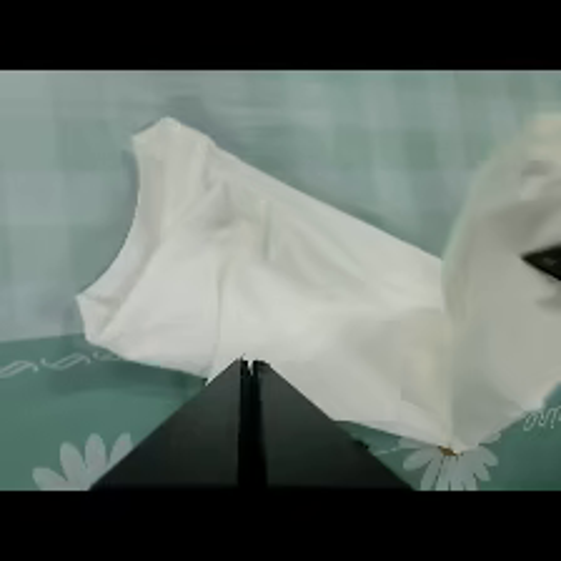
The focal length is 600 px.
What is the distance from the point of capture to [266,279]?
18.72 inches

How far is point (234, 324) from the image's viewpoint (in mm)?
459

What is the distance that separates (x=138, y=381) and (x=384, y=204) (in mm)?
267

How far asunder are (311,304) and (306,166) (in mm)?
116

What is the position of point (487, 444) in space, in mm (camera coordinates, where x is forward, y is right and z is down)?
(563, 211, 145)

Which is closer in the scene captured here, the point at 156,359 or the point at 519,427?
the point at 156,359

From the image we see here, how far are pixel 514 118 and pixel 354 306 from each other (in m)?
0.284

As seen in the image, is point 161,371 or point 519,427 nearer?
point 161,371

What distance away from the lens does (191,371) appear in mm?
440

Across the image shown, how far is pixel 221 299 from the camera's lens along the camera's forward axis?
1.501 feet

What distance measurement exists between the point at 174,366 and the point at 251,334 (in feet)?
0.220

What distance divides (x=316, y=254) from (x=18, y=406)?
25.1 cm

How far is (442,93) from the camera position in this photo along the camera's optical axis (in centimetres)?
57.4

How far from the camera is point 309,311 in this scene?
19.25 inches

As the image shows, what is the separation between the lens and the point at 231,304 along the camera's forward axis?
46.1 cm

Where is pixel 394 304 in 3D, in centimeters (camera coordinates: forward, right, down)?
(52.2, 11.5, 1.2)

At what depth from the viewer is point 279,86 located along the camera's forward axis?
497 millimetres

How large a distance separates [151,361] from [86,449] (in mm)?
73

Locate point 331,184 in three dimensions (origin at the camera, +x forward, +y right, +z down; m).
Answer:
(0.514, 0.060, -0.091)

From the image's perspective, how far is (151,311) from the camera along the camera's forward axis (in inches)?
17.05
